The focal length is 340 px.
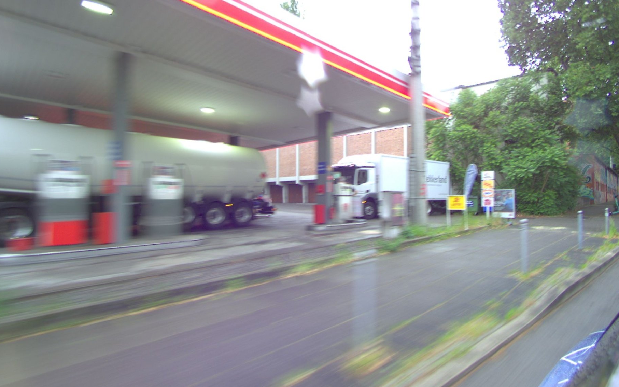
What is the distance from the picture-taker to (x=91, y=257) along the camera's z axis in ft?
23.8

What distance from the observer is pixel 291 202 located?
1644 inches

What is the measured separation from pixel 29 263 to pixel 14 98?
8.48 m

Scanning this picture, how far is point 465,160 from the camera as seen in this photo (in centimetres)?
2888

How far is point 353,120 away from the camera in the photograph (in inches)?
590

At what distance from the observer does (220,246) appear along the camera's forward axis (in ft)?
29.2

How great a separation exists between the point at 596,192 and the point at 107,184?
151ft

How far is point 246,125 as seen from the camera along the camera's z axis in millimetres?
16453

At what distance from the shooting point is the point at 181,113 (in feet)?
46.9

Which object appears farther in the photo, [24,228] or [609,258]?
[24,228]

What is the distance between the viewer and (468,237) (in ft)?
34.4

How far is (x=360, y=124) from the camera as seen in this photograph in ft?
51.8

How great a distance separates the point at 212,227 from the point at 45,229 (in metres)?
6.04

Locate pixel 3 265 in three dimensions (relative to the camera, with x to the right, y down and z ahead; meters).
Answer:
(-5.84, 1.32, 6.32)

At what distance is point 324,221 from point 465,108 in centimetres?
1654

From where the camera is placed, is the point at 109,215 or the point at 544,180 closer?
the point at 109,215

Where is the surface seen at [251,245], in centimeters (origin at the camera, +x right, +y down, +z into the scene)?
(-158, 134, 914)

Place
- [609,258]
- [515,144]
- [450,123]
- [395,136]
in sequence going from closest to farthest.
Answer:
1. [609,258]
2. [515,144]
3. [450,123]
4. [395,136]

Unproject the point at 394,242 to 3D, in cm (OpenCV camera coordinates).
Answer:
(206, 115, 830)

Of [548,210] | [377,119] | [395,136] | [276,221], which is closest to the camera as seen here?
[377,119]

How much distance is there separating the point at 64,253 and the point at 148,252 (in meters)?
1.64

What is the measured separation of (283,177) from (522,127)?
87.7 feet

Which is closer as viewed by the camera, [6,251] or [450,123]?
[6,251]
